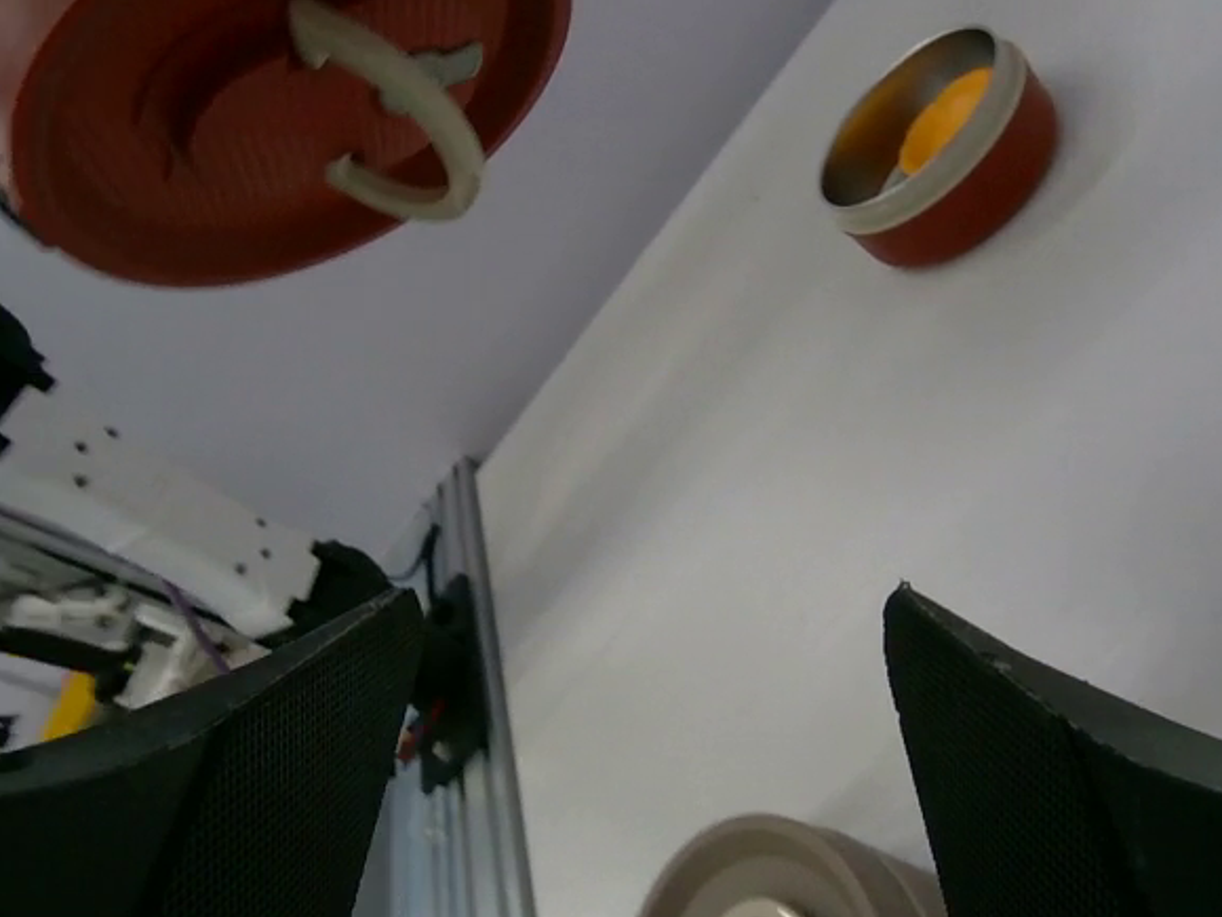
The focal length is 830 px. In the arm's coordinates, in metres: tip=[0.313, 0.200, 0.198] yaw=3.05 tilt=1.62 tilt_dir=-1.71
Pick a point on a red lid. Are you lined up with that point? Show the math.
Red lid: pixel (178, 135)
Going straight down, the gripper lands at: (1078, 866)
Error right in the picture ~ -0.023 m
Error up in the picture ~ 0.065 m
Picture right, in the arm's axes = (cos(yaw), sin(yaw)) = (cos(3.05), sin(3.05)) = (-0.996, 0.091)
Picture up, in the arm's axes = (-sin(yaw), cos(yaw)) = (-0.091, -0.996)
Move = error right * picture right + error up * picture up = -0.023 * (-0.996, 0.091) + 0.065 * (-0.091, -0.996) = (0.017, -0.067) m
Target = tip + move = (0.313, 0.200) + (0.017, -0.067) = (0.330, 0.133) m
Length of the move = sqrt(0.017**2 + (-0.067)**2) = 0.069 m
Lined up (within 0.02 m)? 0.069 >= 0.02, so no
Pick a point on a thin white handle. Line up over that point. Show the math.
Thin white handle: pixel (327, 36)
Going straight down, the gripper lands at: (1078, 866)
Error right in the picture ~ 0.011 m (measured parallel to the ground, though from here the point appears left of the landing spot)
Error up in the picture ~ 0.070 m
Picture right, in the arm's axes = (cos(yaw), sin(yaw)) = (cos(3.05), sin(3.05)) = (-0.996, 0.091)
Picture up, in the arm's axes = (-sin(yaw), cos(yaw)) = (-0.091, -0.996)
Move = error right * picture right + error up * picture up = 0.011 * (-0.996, 0.091) + 0.070 * (-0.091, -0.996) = (-0.017, -0.069) m
Target = tip + move = (0.313, 0.200) + (-0.017, -0.069) = (0.296, 0.131) m
Length of the move = sqrt((-0.017)**2 + (-0.069)**2) = 0.071 m
Lined up before moving (within 0.02 m)? 0.071 >= 0.02, so no
